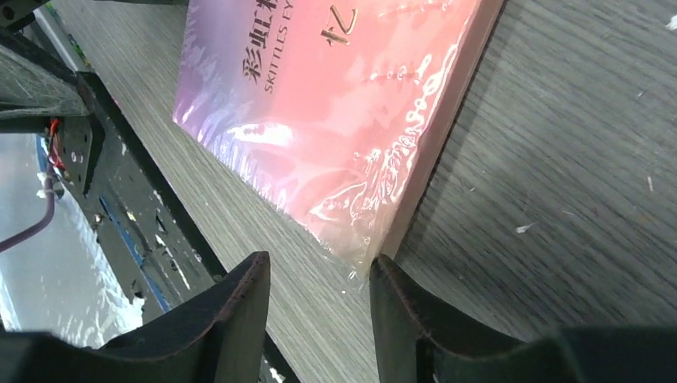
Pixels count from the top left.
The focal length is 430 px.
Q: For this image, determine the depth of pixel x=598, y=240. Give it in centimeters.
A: 11.4 centimeters
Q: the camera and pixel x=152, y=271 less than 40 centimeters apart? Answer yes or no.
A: Yes
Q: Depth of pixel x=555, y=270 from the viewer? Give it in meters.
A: 0.122 meters
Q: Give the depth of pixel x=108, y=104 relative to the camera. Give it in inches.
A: 13.0 inches
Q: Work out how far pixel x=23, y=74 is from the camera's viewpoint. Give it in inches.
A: 5.8 inches
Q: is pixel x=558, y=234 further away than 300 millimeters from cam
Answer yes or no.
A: No
